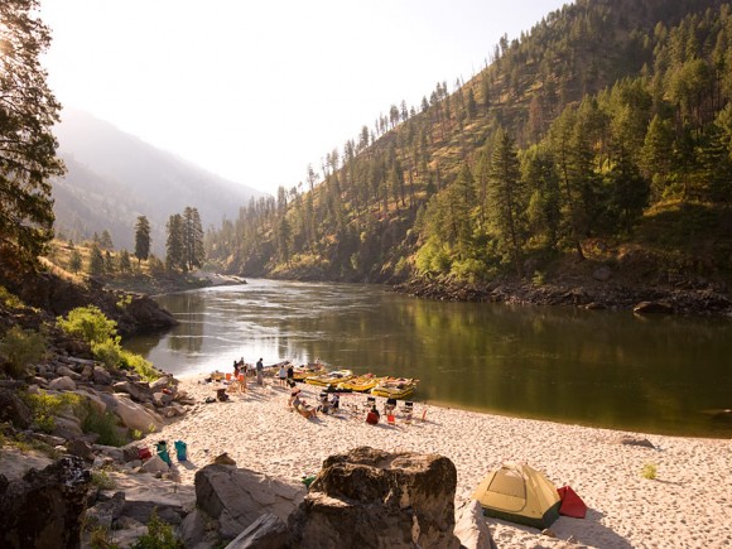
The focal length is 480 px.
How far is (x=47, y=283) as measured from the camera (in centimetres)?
4230

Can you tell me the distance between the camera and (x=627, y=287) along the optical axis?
2573 inches

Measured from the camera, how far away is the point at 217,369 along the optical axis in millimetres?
40392

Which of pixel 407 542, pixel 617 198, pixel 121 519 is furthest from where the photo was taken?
pixel 617 198

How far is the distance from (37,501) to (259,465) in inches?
480

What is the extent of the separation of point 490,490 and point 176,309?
232ft

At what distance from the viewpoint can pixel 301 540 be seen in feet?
22.8

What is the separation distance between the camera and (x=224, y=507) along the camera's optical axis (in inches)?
341

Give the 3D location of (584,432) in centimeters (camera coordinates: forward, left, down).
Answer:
(2383, -1085, 782)

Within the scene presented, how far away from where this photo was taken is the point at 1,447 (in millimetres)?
9841

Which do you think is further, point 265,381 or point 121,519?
point 265,381

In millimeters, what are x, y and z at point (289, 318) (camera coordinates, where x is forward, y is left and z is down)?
(65541, 10375, 6022)

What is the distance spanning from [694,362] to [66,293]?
5390cm

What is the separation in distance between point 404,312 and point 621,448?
1927 inches

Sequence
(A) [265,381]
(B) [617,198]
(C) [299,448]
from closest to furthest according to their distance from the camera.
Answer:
(C) [299,448], (A) [265,381], (B) [617,198]

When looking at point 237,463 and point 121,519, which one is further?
point 237,463

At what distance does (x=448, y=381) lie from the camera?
34.8 m

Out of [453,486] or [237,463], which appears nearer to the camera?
[453,486]

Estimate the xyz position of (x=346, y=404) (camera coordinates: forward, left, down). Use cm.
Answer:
(2867, 116, 774)

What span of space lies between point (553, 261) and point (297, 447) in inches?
2627

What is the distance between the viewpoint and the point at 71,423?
594 inches

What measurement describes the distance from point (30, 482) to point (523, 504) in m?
12.8

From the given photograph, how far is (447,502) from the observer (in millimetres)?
7416
